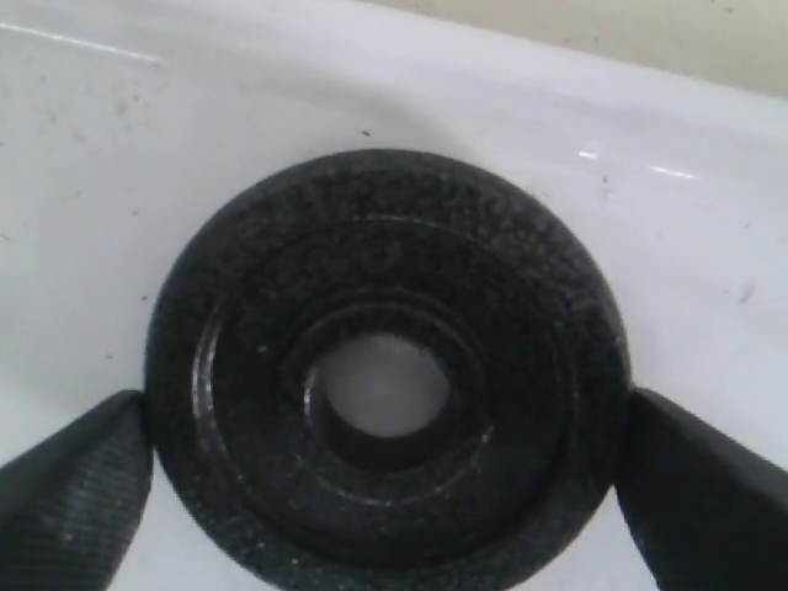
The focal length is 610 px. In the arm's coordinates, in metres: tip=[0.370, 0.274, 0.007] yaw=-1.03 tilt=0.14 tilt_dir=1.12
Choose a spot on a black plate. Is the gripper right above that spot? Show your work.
Black plate: at (371, 235)
Going straight down, the gripper lands at: (389, 430)
Error right in the picture ≈ -0.004 m
Error up in the picture ≈ 0.041 m
Picture right, in the arm's axes = (cos(yaw), sin(yaw)) = (cos(-1.03), sin(-1.03)) = (0.515, -0.857)
Picture up, in the arm's axes = (-sin(yaw), cos(yaw)) = (0.857, 0.515)
Move = error right × picture right + error up × picture up = -0.004 × (0.515, -0.857) + 0.041 × (0.857, 0.515) = (0.033, 0.025) m
New position = tip + move = (0.370, 0.274) + (0.033, 0.025) = (0.403, 0.299) m
Length of the move = √(0.033² + 0.025²) = 0.041 m
Lined up (within 0.02 m)? 0.041 ≥ 0.02, so no
